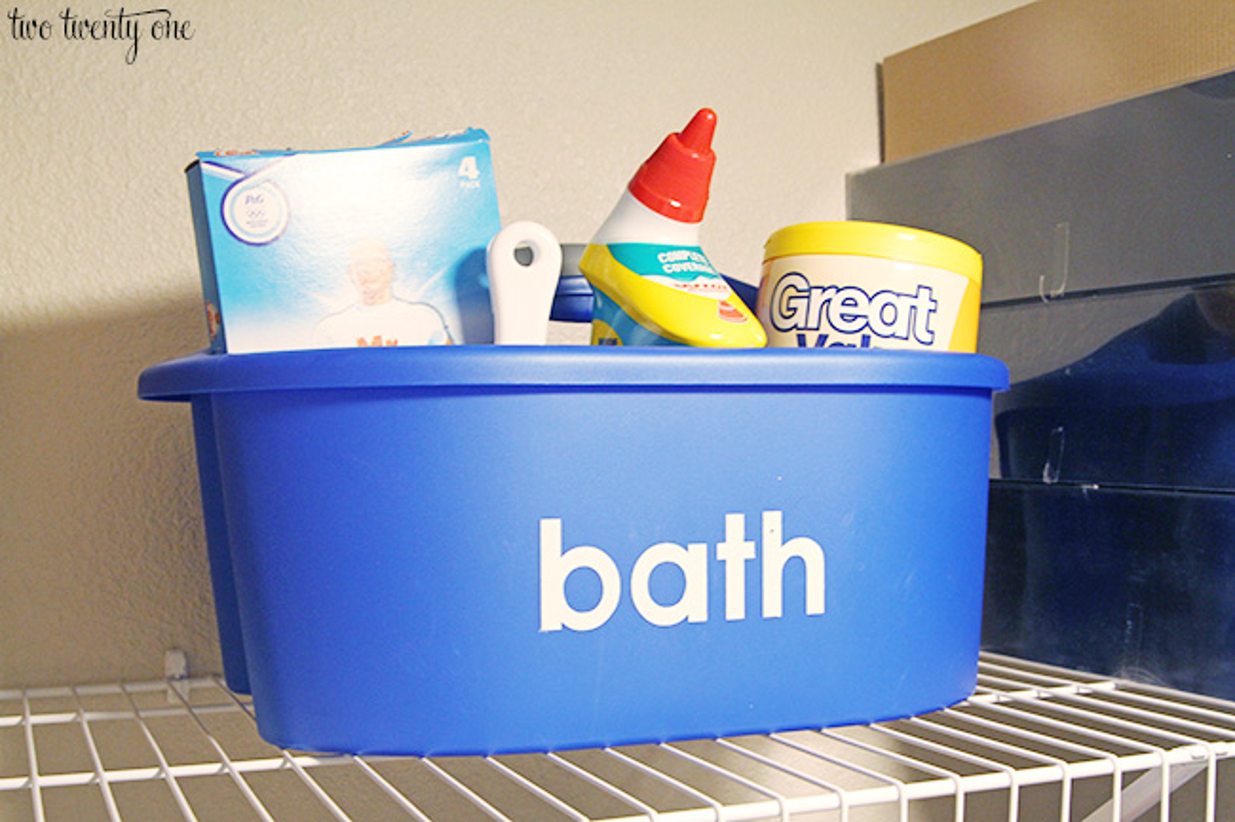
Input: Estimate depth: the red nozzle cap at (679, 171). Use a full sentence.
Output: The estimated depth of the red nozzle cap at (679, 171) from the camera is 777 mm.
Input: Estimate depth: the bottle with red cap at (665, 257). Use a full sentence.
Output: The estimated depth of the bottle with red cap at (665, 257) from the camera is 773 mm.
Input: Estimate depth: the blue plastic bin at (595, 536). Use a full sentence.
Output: The estimated depth of the blue plastic bin at (595, 536) from the camera is 706 mm.
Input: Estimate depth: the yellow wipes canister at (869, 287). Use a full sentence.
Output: The estimated depth of the yellow wipes canister at (869, 287) from the camera is 784 mm.
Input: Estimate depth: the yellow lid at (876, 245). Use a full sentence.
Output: The estimated depth of the yellow lid at (876, 245) from the camera is 787 mm.
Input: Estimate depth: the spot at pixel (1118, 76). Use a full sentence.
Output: The estimated depth of the spot at pixel (1118, 76) from the camera is 969 mm.
